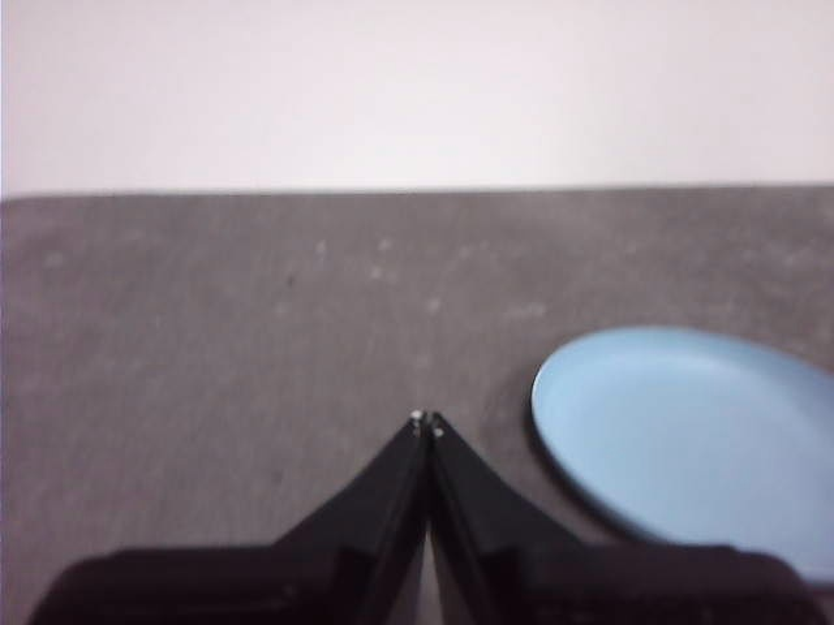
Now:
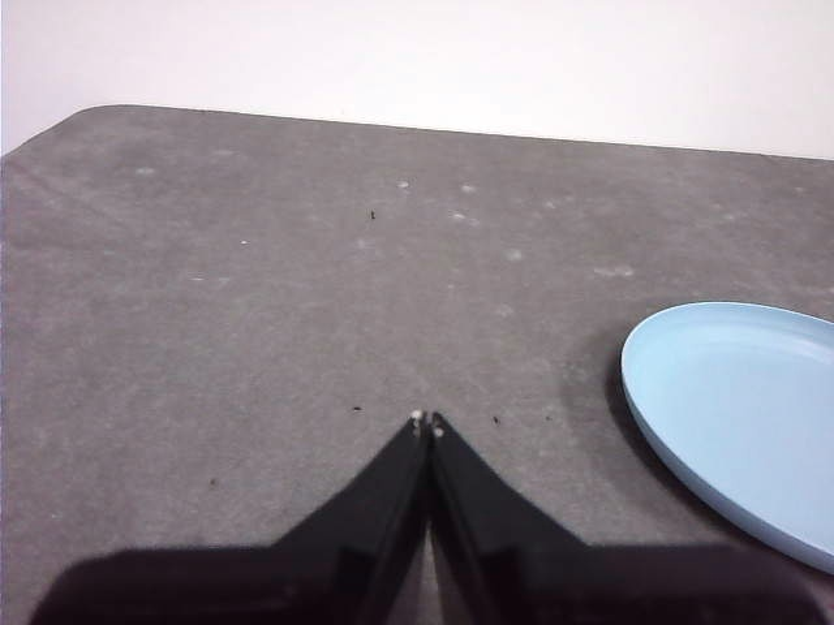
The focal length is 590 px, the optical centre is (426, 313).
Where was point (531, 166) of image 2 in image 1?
[444, 217]
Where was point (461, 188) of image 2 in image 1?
[378, 245]
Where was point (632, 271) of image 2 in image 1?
[545, 309]
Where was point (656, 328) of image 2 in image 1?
[564, 361]
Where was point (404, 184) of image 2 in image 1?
[321, 247]
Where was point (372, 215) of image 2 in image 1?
[289, 281]
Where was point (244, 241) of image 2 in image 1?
[158, 321]
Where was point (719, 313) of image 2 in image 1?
[622, 340]
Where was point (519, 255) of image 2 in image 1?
[436, 305]
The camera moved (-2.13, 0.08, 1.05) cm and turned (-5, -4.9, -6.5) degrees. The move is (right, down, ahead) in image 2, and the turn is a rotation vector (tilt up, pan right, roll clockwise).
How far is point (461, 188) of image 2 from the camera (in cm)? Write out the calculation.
In image 1: (378, 245)
Lens distortion: small
With the camera's turn undone = (378, 245) rotated by (5, 4.9, 6.5) degrees = (439, 190)
Shift in x = 439 - 461 = -22 px
Pixels from centre = 439 - 426 = 13 px
Depth = (focal length × move right - pixels from centre × move ahead) / shift = (590 × (-2.13) - 13 × 1.05) / (-22) = (-1256.7 - 13.65) / (-22) = -1270.35 / (-22) = 57.7 cm
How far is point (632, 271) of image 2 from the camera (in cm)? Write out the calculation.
In image 1: (545, 309)
Lens distortion: small
With the camera's turn undone = (545, 309) rotated by (5, 4.9, 6.5) degrees = (602, 274)
Shift in x = 602 - 632 = -30 px
Pixels from centre = 602 - 426 = 176 px
Depth = (focal length × move right - pixels from centre × move ahead) / shift = (590 × (-2.13) - 176 × 1.05) / (-30) = (-1256.7 - 184.8) / (-30) = -1441.5 / (-30) = 48.0 cm
